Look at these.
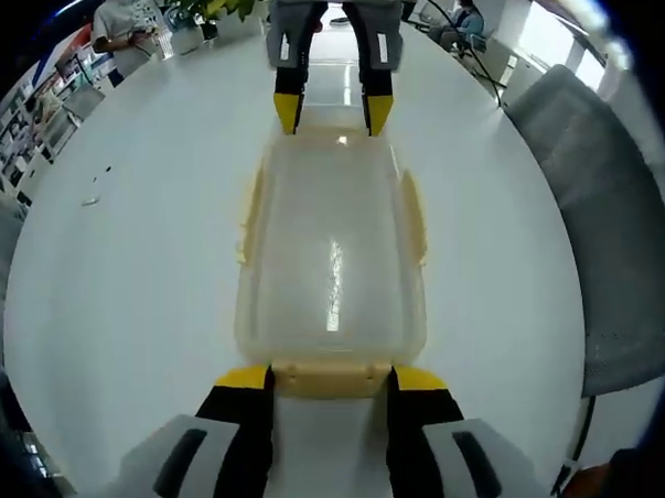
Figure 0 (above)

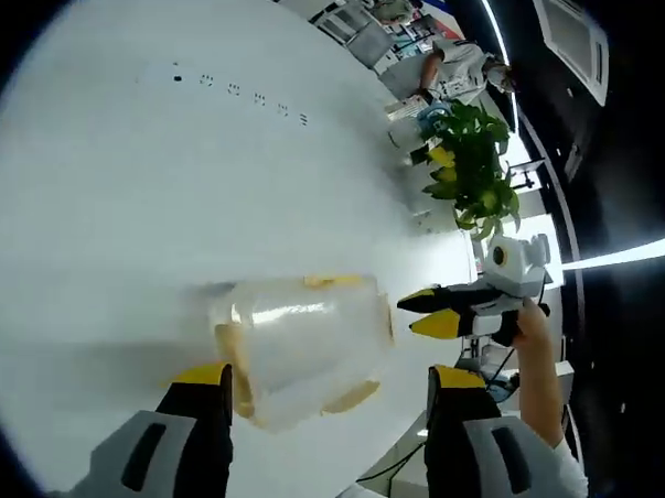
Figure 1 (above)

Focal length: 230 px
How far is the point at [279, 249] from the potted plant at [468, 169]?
17.2 inches.
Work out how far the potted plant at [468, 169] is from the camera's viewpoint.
16.9 inches.
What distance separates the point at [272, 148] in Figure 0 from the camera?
7.2 inches.
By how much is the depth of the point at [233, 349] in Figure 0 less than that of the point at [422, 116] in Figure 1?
17.2 inches.
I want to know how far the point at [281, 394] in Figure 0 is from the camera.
4.2 inches.
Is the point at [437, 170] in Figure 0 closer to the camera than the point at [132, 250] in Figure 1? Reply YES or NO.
NO.
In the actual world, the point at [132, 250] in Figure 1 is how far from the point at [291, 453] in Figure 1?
10.2 inches.
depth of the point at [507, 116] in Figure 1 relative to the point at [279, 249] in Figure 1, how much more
145.6 inches.
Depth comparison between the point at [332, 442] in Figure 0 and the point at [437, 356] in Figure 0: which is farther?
The point at [437, 356] in Figure 0.
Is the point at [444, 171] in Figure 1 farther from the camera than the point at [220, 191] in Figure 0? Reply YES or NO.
YES.
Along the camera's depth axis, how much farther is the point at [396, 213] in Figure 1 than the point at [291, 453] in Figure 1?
12.8 inches.
